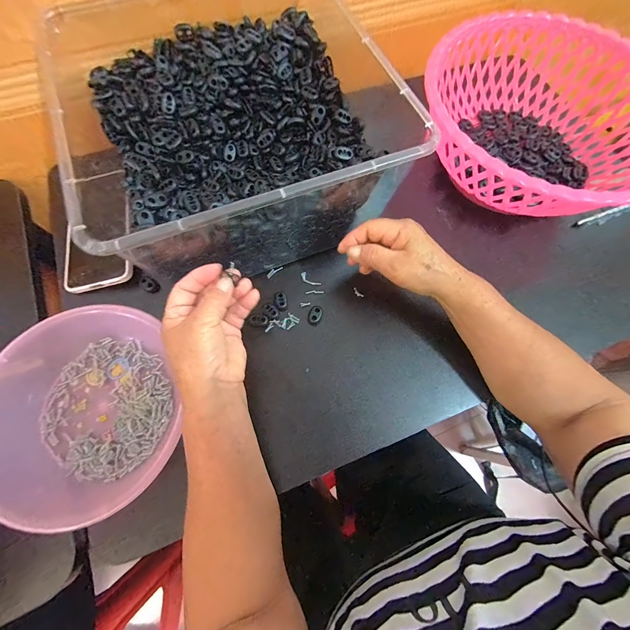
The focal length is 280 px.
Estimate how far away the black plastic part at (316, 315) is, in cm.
33.3
